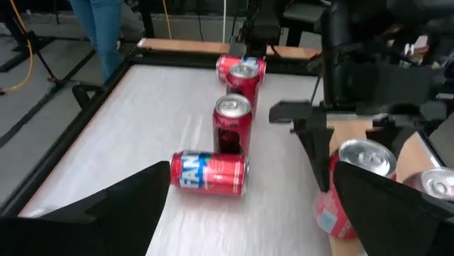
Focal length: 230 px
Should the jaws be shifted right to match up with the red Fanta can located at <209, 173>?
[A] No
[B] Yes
A
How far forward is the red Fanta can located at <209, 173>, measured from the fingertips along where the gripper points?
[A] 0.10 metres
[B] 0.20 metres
B
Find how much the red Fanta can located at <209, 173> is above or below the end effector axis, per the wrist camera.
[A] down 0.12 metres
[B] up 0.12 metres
A
